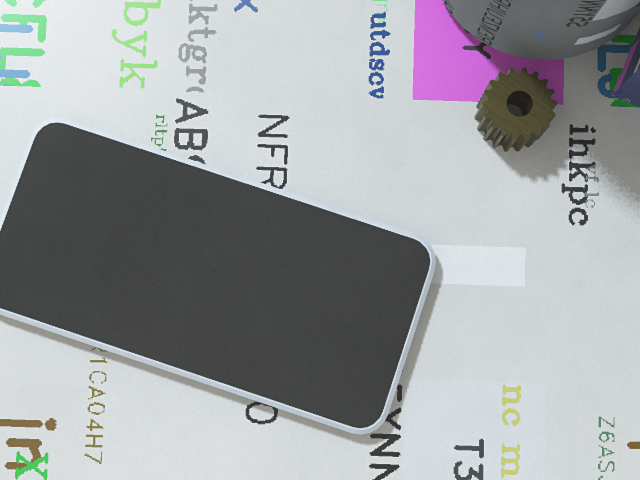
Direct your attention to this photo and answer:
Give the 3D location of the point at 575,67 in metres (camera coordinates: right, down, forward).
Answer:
(0.088, -0.060, 0.416)

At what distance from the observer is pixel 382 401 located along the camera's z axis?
394mm

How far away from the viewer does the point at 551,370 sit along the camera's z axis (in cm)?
40.4

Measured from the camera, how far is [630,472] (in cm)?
40.0

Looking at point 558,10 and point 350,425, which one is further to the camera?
point 350,425

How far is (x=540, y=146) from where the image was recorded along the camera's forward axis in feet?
1.355

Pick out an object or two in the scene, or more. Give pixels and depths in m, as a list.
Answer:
- gear (525, 100): 0.402 m

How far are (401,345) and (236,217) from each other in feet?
0.227

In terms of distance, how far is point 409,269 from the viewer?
400 millimetres

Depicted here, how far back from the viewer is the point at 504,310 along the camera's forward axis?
40.6cm

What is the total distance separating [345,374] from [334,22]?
122mm

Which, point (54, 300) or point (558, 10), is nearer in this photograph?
point (558, 10)

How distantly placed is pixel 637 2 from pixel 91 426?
221 mm

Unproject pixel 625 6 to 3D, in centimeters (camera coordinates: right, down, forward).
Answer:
(9.2, -7.0, 36.3)

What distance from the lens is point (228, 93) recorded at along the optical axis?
0.415 m

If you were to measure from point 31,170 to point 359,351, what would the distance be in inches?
4.92

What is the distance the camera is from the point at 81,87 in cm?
41.6
